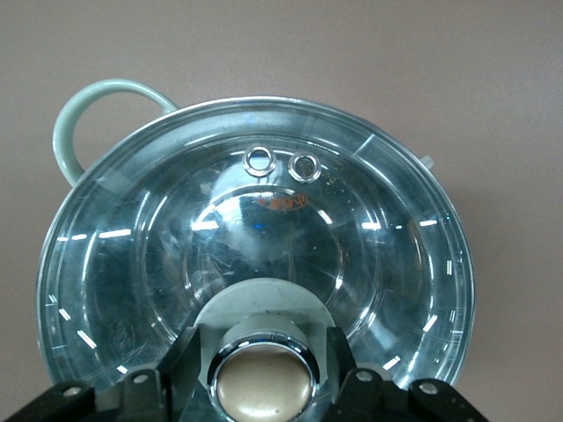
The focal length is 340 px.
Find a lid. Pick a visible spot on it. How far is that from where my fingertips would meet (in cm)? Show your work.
Where the fingertips would meet: at (262, 343), depth ≈ 16.4 cm
Lid: at (227, 192), depth ≈ 21.8 cm
Forward = object depth - fingertip depth = 21.8 - 16.4 = 5.4 cm
Right of the fingertips ≈ -2.6 cm
Down from the fingertips ≈ -7.6 cm
Distance = sqrt(forward^2 + right^2 + down^2) = sqrt(5.4^2 + (-2.6)^2 + (-7.6)^2) = 9.7 cm
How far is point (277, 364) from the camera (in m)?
0.137
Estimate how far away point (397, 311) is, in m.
0.216
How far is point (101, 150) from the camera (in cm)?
29.9
